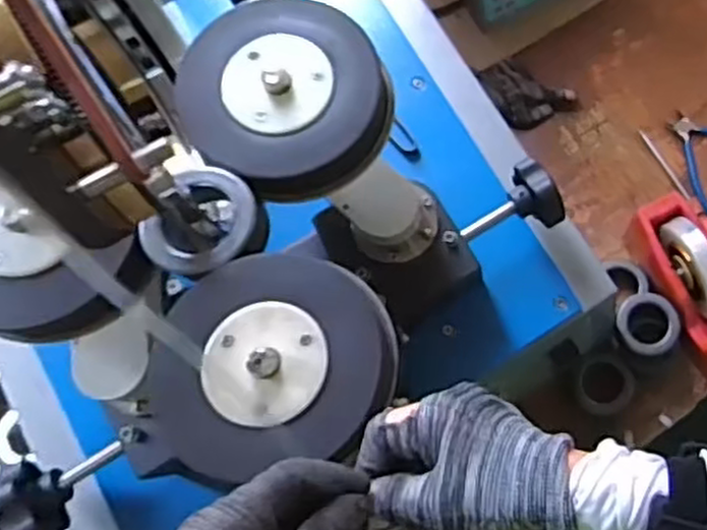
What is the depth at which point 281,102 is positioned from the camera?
0.512 meters

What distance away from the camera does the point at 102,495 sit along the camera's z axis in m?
0.704

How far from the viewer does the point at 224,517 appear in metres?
0.394

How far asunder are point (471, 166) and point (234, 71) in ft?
0.865

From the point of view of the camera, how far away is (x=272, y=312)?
1.583 ft

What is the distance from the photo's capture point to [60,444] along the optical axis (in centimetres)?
74.1

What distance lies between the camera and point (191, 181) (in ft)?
1.675

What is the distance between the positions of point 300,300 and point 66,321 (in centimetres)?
15.2

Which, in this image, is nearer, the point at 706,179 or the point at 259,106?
the point at 259,106

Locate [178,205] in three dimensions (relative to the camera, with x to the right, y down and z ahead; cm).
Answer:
(-9.7, -3.9, 49.1)

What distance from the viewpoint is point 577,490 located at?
1.216ft

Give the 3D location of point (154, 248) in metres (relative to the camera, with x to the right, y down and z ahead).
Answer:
(-0.113, -0.014, 0.505)

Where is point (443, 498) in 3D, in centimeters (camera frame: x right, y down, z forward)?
(4.9, 11.8, 39.7)

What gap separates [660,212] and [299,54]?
0.448 m

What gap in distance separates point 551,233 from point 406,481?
0.356 meters

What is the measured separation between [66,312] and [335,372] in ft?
0.582

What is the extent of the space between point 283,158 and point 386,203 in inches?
4.31

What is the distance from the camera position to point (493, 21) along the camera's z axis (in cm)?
96.9

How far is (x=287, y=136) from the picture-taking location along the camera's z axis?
50.6cm
